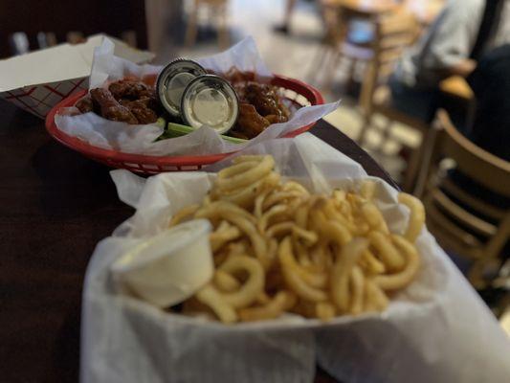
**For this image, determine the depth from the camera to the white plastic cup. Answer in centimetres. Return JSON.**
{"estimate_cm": 42.3}

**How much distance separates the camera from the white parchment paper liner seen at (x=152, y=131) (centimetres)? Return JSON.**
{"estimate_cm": 59.4}

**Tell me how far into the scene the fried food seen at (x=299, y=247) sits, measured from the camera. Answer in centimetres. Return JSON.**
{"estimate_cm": 46.3}

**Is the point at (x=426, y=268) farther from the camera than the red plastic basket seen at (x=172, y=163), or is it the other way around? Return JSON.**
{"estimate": "red plastic basket seen at (x=172, y=163)"}

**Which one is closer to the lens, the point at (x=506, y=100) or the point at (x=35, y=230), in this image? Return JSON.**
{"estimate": "point at (x=35, y=230)"}

